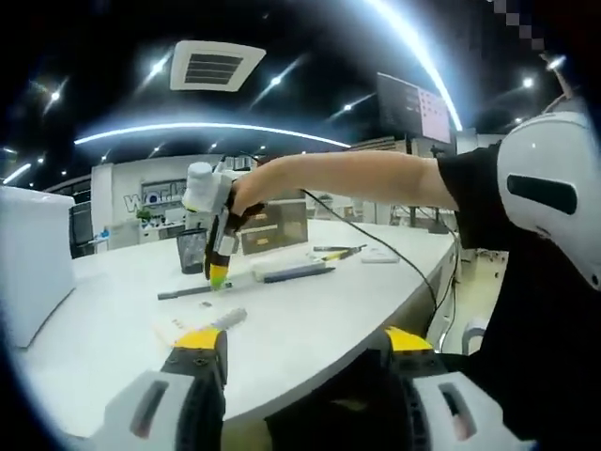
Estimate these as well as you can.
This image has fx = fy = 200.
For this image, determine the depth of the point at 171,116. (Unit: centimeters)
247.3
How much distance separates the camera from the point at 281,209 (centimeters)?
56.8
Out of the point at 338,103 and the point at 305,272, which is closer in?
point at 305,272
